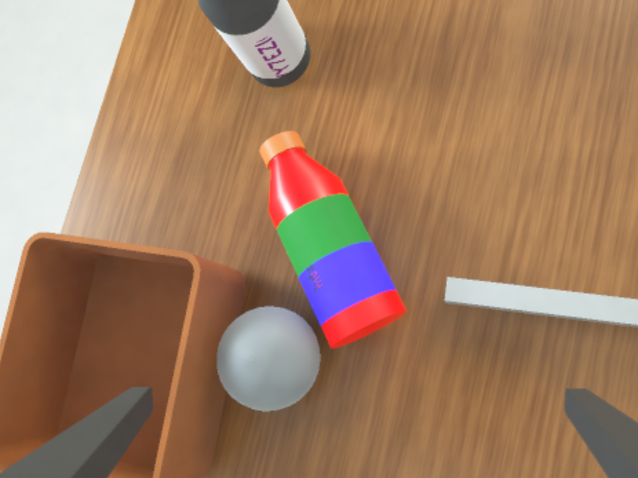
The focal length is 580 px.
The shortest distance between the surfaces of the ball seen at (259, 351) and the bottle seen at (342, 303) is 0.6 centimeters.
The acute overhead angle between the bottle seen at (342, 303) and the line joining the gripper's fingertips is 64 degrees.
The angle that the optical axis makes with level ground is 72 degrees.
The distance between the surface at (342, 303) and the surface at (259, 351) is 5.7 centimeters.
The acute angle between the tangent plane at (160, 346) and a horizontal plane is 0 degrees.
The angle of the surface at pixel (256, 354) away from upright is 83 degrees.
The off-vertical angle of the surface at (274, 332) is 53 degrees.
